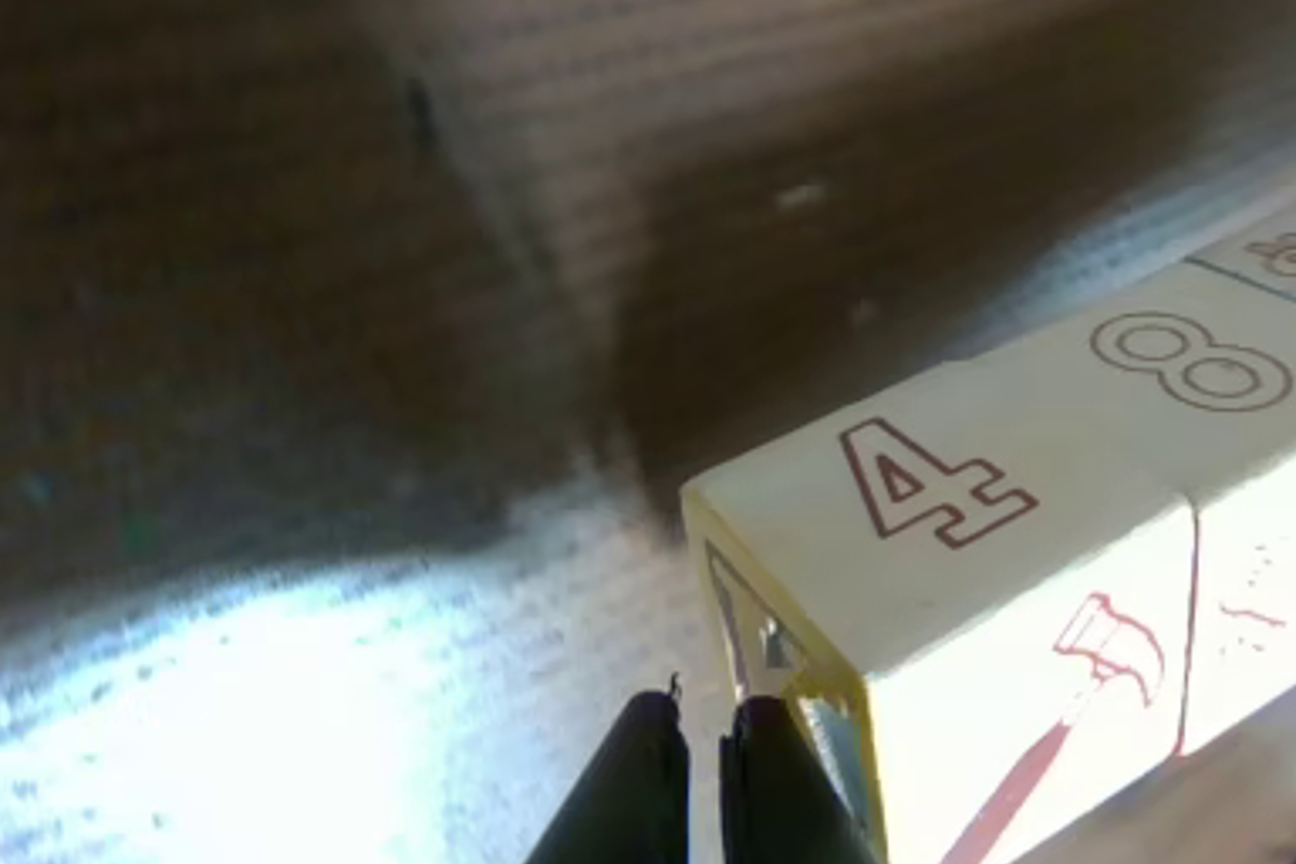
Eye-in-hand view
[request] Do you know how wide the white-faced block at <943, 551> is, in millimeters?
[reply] 35 mm.
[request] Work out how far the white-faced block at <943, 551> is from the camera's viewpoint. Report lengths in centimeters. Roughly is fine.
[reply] 9 cm.
